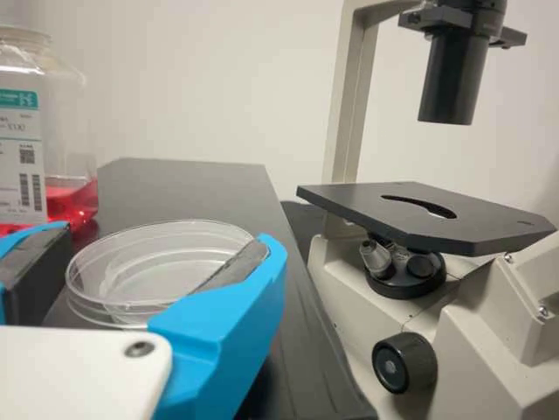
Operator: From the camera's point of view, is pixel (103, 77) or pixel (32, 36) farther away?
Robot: Pixel (103, 77) lies farther out.
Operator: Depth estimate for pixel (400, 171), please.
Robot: Looks like 84.7 centimeters.
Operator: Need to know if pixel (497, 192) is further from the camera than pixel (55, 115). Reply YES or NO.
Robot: YES.
